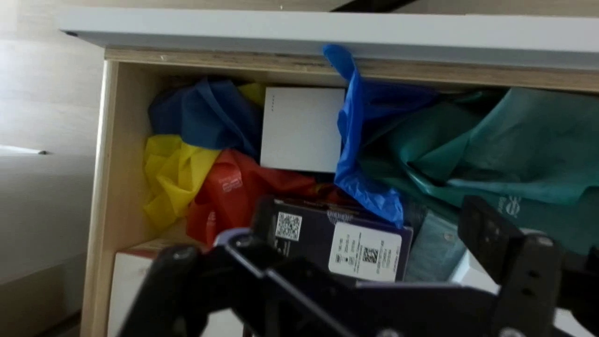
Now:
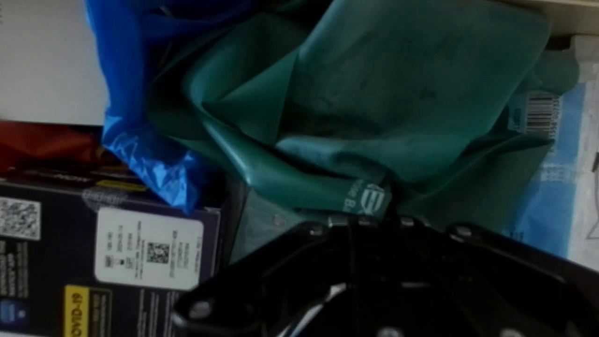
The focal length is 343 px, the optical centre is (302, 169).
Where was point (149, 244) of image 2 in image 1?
[365, 248]
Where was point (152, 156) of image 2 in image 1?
[369, 190]
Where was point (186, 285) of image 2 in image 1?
[386, 279]
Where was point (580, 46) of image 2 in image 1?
out of view
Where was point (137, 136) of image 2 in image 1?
[357, 178]
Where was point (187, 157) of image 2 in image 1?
[392, 191]
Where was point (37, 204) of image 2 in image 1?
[300, 217]
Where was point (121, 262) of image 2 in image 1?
[346, 259]
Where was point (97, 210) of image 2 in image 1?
[335, 224]
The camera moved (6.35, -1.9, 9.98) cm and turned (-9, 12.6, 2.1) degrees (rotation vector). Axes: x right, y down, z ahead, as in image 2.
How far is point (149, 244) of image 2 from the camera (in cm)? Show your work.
Match in image 1: (365, 248)
Lens distortion: small
Corrected for the turn = (365, 248) rotated by (9, -12.6, -2.1) degrees = (290, 191)
Parallax in x = 290 - 149 = 141 px
Pixels from centre = 290 - 302 = -12 px
Depth = (focal length * move right - pixels from centre * move ahead) / parallax = (343 * 6.35 - (-12) * 9.98) / 141 = (2178.05 - (-119.76)) / 141 = 2297.81 / 141 = 16.3 cm
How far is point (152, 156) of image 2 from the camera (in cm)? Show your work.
Match in image 1: (369, 190)
Lens distortion: small
Corrected for the turn = (369, 190) rotated by (9, -12.6, -2.1) degrees = (292, 135)
Parallax in x = 292 - 152 = 140 px
Pixels from centre = 292 - 302 = -10 px
Depth = (focal length * move right - pixels from centre * move ahead) / parallax = (343 * 6.35 - (-10) * 9.98) / 140 = (2178.05 - (-99.8)) / 140 = 2277.85 / 140 = 16.3 cm
